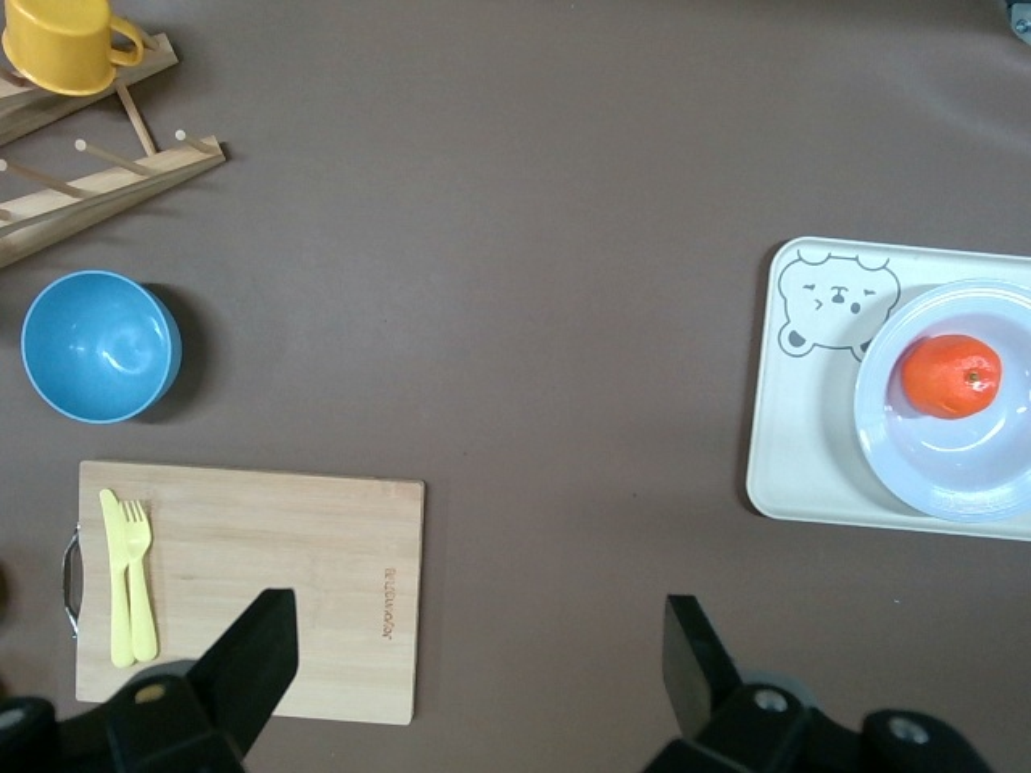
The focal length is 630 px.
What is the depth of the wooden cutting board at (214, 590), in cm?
60.9
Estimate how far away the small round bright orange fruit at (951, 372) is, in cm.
56.9
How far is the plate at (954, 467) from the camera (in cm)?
59.2
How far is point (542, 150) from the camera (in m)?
0.585
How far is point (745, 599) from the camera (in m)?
0.603
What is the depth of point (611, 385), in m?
0.596
